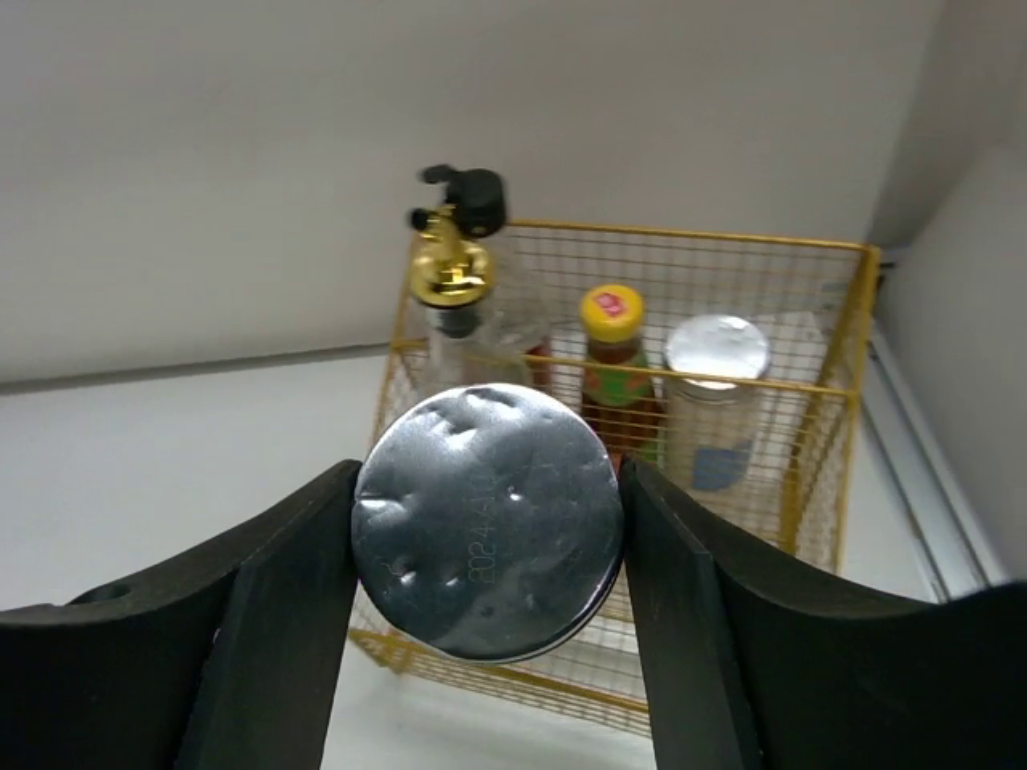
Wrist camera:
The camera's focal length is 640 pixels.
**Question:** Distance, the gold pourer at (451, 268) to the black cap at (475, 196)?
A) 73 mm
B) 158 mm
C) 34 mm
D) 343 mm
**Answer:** A) 73 mm

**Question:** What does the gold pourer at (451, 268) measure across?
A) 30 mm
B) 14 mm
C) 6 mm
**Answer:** A) 30 mm

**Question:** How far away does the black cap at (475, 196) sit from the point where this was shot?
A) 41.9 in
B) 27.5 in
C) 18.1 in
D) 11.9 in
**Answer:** D) 11.9 in

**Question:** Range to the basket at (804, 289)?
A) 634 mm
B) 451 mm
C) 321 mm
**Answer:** A) 634 mm

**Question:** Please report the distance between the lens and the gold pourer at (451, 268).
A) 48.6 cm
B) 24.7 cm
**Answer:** B) 24.7 cm

